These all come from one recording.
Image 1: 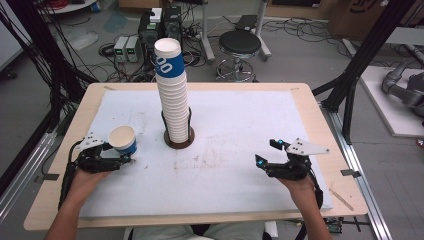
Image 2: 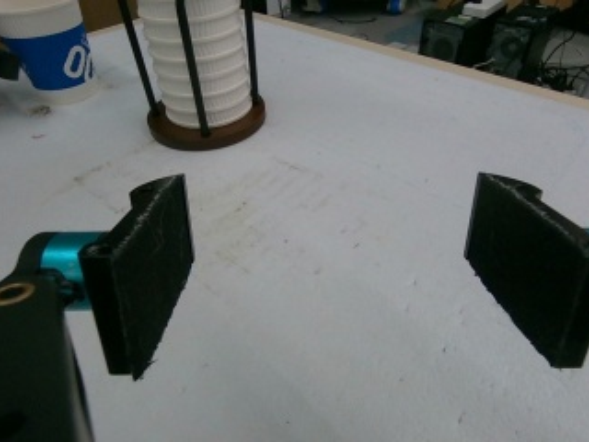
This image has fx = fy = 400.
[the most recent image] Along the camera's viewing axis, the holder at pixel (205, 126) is 0.326 metres out.
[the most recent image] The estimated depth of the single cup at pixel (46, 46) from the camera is 0.370 metres.
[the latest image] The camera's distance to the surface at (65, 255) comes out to 0.081 metres.
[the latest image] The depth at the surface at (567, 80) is 1.781 metres.
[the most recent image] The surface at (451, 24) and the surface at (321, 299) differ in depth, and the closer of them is the surface at (321, 299).
